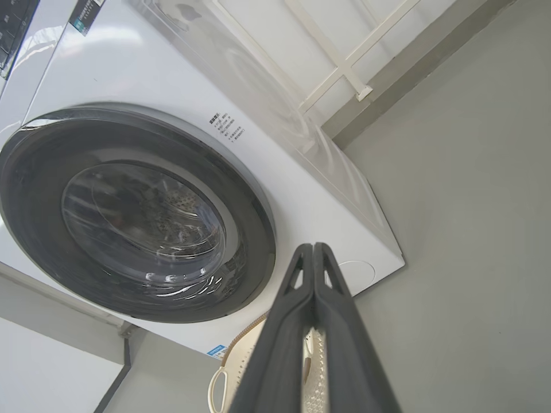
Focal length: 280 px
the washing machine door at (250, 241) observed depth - 476 mm
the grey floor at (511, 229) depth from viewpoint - 445 mm
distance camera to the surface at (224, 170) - 399 mm
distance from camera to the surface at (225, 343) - 724 mm
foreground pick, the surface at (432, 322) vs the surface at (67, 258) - the surface at (432, 322)
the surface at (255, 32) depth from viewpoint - 1046 mm
